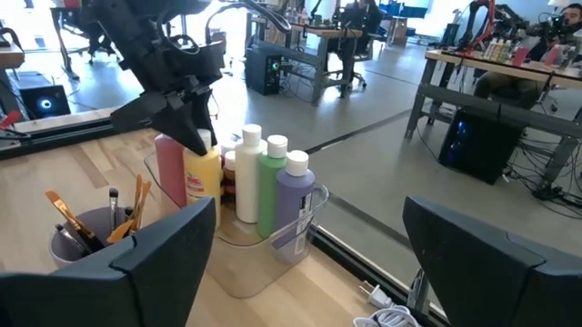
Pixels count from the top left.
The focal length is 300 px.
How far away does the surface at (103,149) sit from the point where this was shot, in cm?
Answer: 65.5 cm
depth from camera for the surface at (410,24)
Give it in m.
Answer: 4.863 m
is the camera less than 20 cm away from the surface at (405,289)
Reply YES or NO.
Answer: NO
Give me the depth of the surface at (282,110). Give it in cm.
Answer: 328.1 cm
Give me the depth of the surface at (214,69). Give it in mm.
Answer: 353 mm
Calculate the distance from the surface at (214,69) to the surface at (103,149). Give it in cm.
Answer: 45.2 cm
